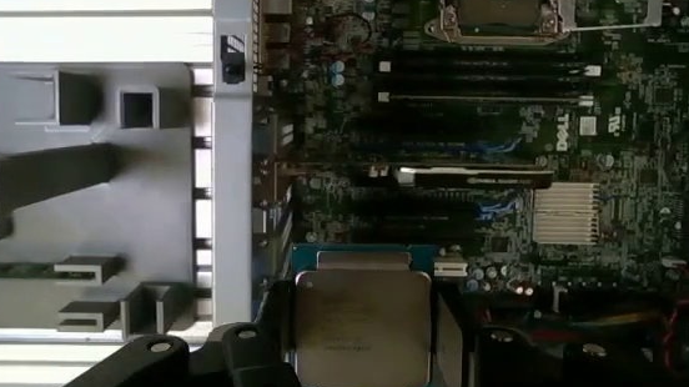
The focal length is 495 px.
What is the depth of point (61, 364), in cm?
39.9
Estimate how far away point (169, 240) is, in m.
0.38
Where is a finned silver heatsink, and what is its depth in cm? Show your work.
Pixel: (567, 214)
Edge pixels: (533, 214), (597, 214)
Apparent size = 597 − 533 = 64 px
Real size ≈ 4.6 cm
Depth = focal length × real size / apparent size = 495 × 4.6 / 64 = 35.6 cm
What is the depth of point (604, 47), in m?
0.35
